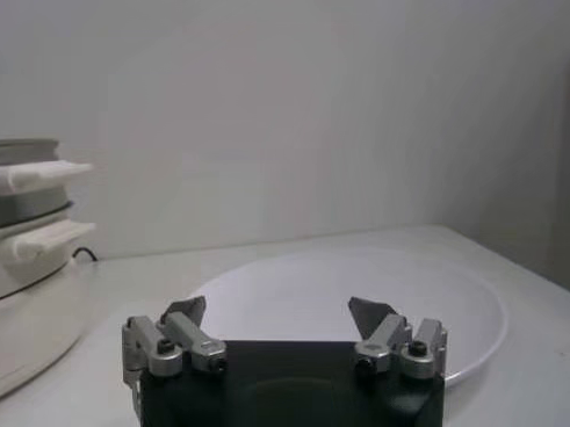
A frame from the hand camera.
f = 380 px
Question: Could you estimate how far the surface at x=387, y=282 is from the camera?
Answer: approximately 482 millimetres

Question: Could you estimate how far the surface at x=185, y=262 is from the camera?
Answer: approximately 657 millimetres

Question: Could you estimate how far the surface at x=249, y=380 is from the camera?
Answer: approximately 138 millimetres

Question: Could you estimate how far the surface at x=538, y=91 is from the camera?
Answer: approximately 702 millimetres

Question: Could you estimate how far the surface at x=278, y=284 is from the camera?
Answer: approximately 495 millimetres

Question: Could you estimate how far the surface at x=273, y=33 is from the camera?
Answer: approximately 645 millimetres

